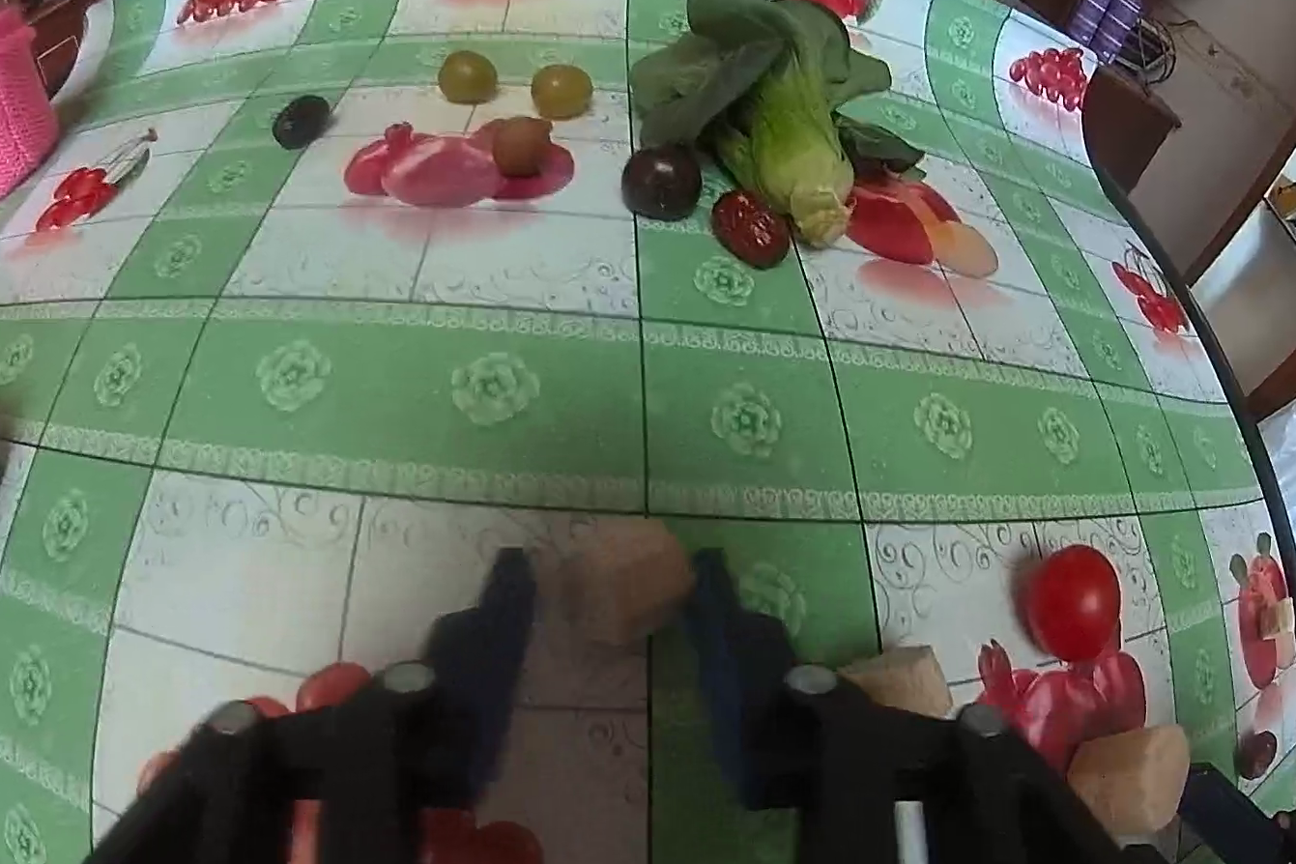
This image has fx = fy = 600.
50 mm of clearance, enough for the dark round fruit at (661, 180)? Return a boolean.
True
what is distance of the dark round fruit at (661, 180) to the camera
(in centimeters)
Around 18.4 cm.
